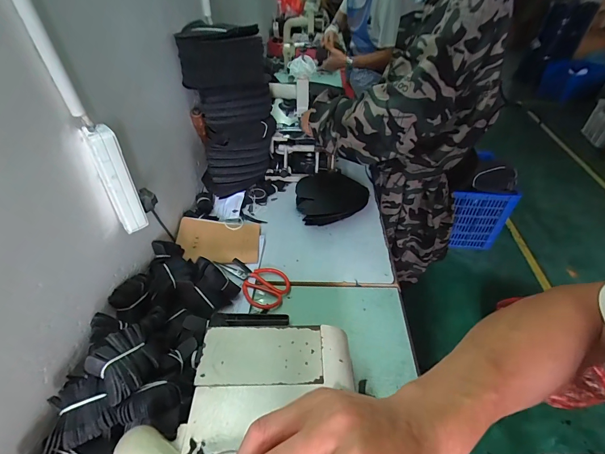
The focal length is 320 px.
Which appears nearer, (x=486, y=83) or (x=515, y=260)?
(x=486, y=83)

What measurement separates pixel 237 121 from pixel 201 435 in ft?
2.240

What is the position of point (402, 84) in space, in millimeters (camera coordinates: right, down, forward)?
(191, -272, 606)

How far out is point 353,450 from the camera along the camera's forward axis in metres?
0.165

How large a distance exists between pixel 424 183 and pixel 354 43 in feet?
2.799

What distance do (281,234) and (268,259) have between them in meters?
0.091

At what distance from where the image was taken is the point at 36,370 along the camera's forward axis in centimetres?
40.3

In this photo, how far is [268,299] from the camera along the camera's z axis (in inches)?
27.93

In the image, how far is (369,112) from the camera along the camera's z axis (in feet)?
2.154

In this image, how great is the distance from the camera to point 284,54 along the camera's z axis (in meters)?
1.730

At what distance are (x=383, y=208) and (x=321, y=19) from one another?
5.926 feet

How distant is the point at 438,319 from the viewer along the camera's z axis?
1.423 meters

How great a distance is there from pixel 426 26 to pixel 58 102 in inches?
23.02

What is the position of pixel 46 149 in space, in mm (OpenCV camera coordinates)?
(-333, -101, 414)

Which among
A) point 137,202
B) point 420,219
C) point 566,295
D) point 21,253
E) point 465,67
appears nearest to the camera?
point 566,295

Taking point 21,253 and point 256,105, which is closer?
point 21,253

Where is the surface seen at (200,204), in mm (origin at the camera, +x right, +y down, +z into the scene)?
(-285, -64, 889)

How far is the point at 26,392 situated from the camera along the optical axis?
390mm

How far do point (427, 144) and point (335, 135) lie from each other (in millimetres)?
217

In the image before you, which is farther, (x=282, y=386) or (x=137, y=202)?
(x=137, y=202)

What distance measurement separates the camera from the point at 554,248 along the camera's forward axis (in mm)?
1715

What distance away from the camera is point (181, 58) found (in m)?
0.726

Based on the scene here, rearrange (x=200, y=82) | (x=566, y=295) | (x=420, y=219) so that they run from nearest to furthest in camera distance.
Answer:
(x=566, y=295), (x=200, y=82), (x=420, y=219)
